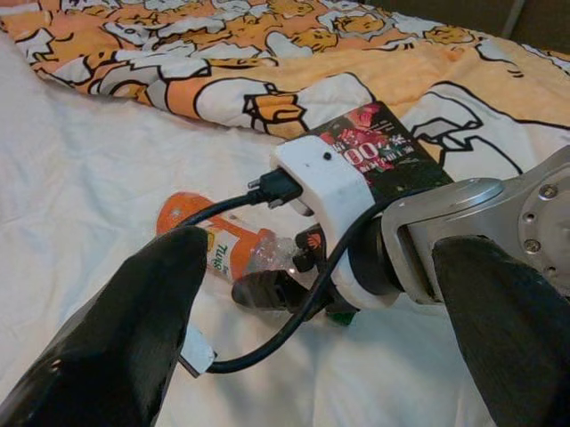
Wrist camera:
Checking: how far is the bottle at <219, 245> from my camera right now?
30.7 cm
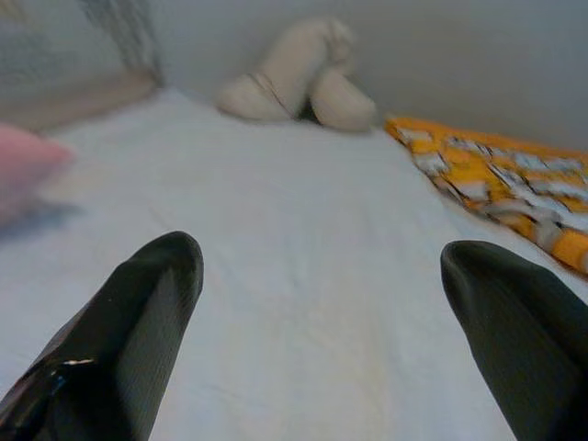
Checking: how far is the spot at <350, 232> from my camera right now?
54.8 cm
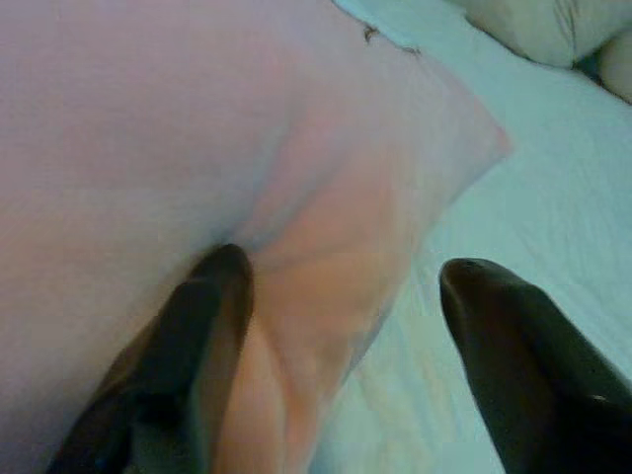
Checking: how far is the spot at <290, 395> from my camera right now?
10.7 cm
